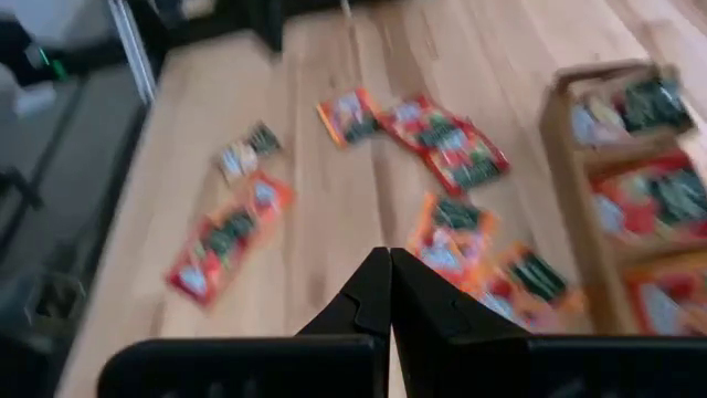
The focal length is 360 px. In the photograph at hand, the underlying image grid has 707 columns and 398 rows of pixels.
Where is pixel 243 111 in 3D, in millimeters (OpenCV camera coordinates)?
(-154, -116, 475)

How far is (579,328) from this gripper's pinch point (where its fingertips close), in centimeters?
23.3

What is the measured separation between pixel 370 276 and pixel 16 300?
0.399m

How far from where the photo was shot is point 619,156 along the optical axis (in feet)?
0.922

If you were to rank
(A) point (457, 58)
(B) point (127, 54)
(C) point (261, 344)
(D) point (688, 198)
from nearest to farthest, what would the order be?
(C) point (261, 344) < (D) point (688, 198) < (A) point (457, 58) < (B) point (127, 54)

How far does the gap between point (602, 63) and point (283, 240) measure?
0.393 metres

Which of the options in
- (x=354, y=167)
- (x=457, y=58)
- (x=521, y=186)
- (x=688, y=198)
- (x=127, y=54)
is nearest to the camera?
(x=688, y=198)

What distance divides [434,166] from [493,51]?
185mm

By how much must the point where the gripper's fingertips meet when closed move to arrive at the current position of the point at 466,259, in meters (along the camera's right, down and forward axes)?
(0.081, 0.033, 0.199)

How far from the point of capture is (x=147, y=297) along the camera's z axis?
35.9 cm

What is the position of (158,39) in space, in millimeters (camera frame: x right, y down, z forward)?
(-322, -255, 569)

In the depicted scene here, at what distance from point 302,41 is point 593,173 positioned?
42.1 cm

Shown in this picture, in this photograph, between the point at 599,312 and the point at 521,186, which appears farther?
the point at 521,186

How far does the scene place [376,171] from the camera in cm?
37.9

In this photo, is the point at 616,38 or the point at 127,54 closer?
the point at 616,38

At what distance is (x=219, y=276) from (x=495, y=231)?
265 millimetres

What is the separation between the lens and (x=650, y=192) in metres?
0.262

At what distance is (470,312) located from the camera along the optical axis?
6.6cm

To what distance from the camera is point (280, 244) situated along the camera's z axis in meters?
0.358

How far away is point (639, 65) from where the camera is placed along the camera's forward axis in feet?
0.976

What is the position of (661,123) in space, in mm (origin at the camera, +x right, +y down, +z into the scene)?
(225, -57, 266)

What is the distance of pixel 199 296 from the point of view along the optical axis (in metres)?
0.347

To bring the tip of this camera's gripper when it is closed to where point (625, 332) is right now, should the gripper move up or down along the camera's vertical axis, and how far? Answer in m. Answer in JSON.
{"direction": "down", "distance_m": 0.064}

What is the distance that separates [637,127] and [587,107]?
0.141 feet

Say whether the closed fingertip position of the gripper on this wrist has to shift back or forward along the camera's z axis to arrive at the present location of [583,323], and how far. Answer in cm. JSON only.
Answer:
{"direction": "forward", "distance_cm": 15.7}

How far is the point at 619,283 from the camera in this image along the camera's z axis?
9.19 inches

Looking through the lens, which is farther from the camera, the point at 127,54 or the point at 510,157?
the point at 127,54
